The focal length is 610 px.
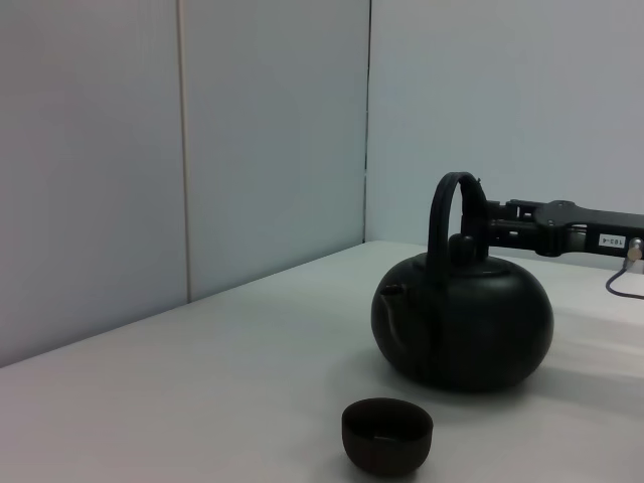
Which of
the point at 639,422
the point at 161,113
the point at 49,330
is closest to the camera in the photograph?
the point at 639,422

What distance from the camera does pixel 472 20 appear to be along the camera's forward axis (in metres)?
0.82

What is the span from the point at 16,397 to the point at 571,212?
0.42m

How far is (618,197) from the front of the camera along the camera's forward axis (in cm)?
77.3

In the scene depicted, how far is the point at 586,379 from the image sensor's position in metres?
0.46

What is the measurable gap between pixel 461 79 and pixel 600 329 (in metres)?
0.41

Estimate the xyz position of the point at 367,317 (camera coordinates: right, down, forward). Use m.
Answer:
(0.051, 0.072, 0.599)

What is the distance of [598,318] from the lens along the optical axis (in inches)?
23.61

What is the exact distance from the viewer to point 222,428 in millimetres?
389

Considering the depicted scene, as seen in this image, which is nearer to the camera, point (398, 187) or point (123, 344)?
point (123, 344)

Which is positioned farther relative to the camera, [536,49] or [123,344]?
[536,49]

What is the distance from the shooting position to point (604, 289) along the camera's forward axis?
699 mm

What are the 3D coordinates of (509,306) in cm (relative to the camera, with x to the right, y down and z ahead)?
(13.0, 4.2, 41.2)

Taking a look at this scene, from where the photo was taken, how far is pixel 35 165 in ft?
1.58

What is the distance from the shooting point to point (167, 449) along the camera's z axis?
14.40 inches

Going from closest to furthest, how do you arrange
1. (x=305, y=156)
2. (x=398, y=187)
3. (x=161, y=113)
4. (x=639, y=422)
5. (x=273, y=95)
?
(x=639, y=422), (x=161, y=113), (x=273, y=95), (x=305, y=156), (x=398, y=187)

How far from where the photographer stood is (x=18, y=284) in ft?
1.59

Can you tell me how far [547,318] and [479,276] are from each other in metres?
0.06

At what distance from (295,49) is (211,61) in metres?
0.15

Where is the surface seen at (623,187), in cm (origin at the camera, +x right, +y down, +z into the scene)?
(38.2, -7.0, 76.8)

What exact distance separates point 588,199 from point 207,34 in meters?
0.51

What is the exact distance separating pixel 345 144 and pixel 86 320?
1.515 ft
